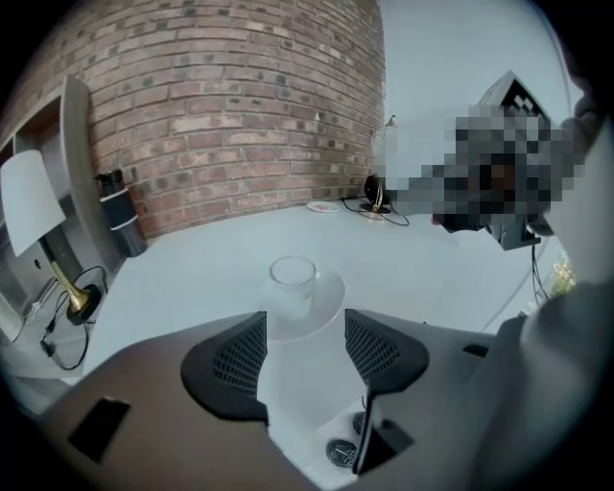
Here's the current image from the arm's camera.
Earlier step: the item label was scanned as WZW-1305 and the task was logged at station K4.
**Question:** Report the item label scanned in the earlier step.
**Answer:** WZW-1305

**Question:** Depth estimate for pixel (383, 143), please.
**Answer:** 39.5 cm

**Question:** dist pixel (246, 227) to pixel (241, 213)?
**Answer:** 11.5 cm

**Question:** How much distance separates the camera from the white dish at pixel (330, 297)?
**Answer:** 24.2 cm

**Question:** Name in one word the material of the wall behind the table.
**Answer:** Brick

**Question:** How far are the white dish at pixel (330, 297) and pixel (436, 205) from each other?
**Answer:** 20.5 cm

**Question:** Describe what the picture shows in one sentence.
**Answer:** A gripper with two black fingers points toward a clear glass on a white saucer on a white table, with a brick wall behind, a lamp and a dark bottle on the left, and a blurred-out area on the right.

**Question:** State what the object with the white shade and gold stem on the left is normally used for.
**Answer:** It is a lamp, normally used to light up a room or desk.

